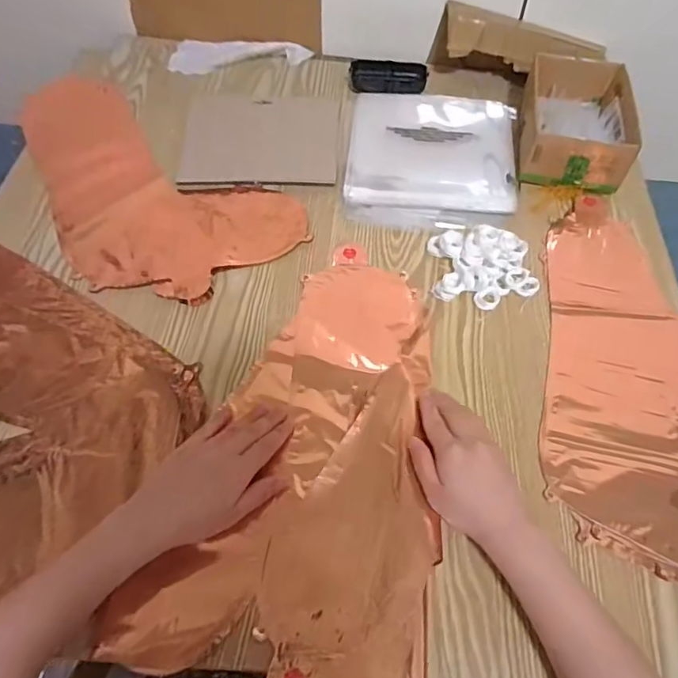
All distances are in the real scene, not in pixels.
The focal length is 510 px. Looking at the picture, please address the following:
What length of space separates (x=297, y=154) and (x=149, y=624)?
0.543 metres

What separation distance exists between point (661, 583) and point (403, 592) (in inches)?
8.34

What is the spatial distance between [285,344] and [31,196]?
0.380 m

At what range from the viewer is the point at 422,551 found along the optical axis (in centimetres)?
40.9

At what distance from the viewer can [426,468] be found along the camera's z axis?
418 millimetres

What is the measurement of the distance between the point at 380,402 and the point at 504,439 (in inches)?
4.78

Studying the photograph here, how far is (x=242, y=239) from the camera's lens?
59.2 cm

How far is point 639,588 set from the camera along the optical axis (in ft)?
1.295

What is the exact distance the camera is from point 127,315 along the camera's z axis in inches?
21.70

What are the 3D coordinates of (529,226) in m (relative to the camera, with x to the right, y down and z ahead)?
(0.234, -0.138, 0.611)

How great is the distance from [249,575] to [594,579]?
27.9 centimetres

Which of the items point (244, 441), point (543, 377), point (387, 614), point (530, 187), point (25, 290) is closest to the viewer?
point (387, 614)

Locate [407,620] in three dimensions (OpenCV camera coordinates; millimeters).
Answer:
(53, 215, 385)

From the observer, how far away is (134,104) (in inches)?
29.14

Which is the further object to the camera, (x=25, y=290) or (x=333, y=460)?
(x=25, y=290)

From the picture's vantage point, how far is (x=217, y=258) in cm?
57.7

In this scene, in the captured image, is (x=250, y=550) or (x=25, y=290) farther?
(x=25, y=290)

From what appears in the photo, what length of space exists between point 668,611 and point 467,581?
162mm

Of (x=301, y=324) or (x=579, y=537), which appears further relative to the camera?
(x=301, y=324)

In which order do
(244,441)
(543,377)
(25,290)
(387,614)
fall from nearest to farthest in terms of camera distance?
(387,614)
(244,441)
(543,377)
(25,290)

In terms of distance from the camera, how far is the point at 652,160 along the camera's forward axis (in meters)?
0.988

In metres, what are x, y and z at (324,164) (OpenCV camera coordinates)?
(-0.016, -0.224, 0.660)

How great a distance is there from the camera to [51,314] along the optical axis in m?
0.554
